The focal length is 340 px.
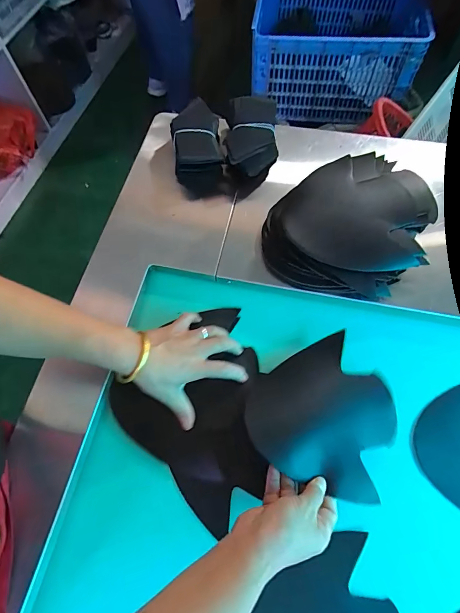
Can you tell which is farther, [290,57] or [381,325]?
[290,57]

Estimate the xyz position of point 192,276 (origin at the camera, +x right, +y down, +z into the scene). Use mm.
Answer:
(-60, -47, 537)

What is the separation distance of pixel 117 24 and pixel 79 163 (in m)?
1.180

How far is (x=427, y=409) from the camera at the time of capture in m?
0.456

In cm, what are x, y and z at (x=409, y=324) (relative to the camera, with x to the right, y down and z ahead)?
(26.1, 2.7, 49.3)

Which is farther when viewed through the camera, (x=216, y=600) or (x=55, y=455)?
(x=55, y=455)

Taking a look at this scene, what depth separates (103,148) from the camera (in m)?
1.694

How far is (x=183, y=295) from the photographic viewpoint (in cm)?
53.5

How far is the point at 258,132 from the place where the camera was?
22.95 inches

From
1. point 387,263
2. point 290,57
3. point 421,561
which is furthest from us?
point 290,57

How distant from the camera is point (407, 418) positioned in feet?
1.454

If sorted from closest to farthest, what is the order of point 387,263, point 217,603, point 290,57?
point 217,603
point 387,263
point 290,57

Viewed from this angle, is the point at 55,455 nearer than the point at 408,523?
No

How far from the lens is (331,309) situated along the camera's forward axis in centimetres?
49.6

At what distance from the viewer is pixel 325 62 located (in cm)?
126.8

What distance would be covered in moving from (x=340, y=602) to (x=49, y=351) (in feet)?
1.382

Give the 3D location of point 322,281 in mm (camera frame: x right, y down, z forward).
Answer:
(135, -37, 498)

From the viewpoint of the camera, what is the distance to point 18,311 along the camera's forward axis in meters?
0.346

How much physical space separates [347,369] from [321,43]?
4.282ft

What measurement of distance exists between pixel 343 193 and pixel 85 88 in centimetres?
208.7

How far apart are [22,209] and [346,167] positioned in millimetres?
1661

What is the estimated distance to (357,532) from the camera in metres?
0.398

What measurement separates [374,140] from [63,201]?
1519 mm
